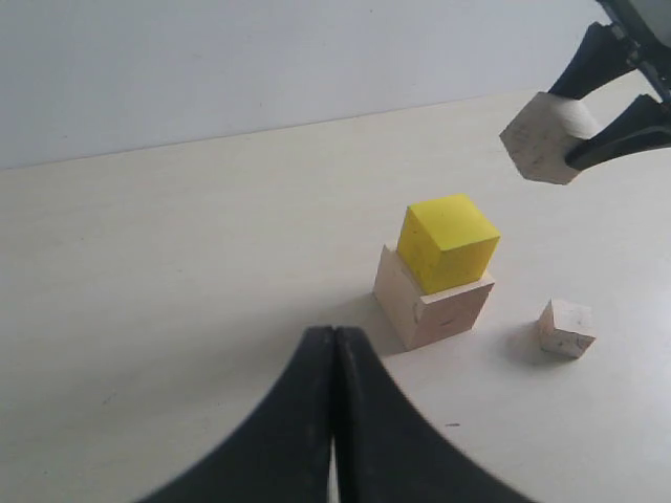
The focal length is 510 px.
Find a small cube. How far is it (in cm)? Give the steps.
Pixel: (564, 324)
Edges: (560, 353), (573, 304)
Span in the image = √((573 − 560)² + (353 − 304)²) = 51 px
Actual span ≈ 5.1 cm
Depth = focal length × actual span ÷ span in the image = 510 × 5.1 ÷ 51 = 51.0 cm
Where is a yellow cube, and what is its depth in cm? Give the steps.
Pixel: (448, 240)
Edges: (399, 255), (495, 228)
Span in the image = √((495 − 399)² + (255 − 228)²) = 100 px
Actual span ≈ 9.1 cm
Depth = focal length × actual span ÷ span in the image = 510 × 9.1 ÷ 100 = 46.4 cm
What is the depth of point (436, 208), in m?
0.462
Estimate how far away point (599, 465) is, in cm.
45.2
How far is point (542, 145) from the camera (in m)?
0.373
